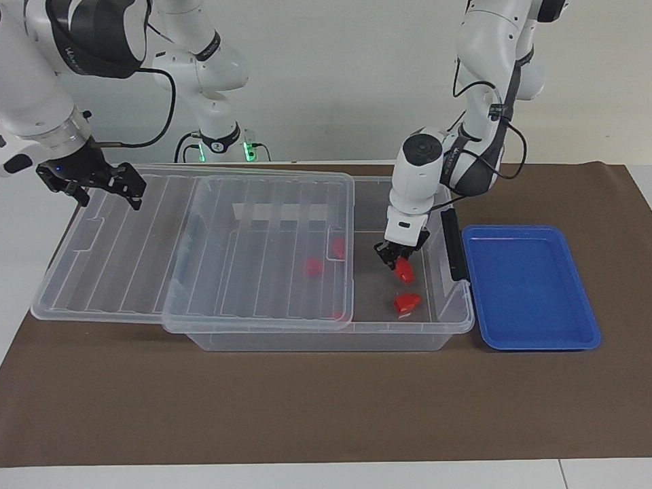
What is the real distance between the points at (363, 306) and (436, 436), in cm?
31.3
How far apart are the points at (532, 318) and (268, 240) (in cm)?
62.2
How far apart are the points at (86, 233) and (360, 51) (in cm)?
120.1
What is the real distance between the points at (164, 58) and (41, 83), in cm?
66.6
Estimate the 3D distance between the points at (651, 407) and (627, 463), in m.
0.14
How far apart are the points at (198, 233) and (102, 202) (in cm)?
23.1
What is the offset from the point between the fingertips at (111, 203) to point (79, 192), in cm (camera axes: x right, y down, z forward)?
-4.2, -1.6, -2.3
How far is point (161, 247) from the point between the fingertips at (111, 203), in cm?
14.3
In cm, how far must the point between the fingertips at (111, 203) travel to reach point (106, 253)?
15.0
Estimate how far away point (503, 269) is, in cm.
103.6
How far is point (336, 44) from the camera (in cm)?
159.1
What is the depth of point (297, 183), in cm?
96.3
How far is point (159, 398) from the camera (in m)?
0.85
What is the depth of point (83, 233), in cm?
85.9
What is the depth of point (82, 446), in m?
0.79
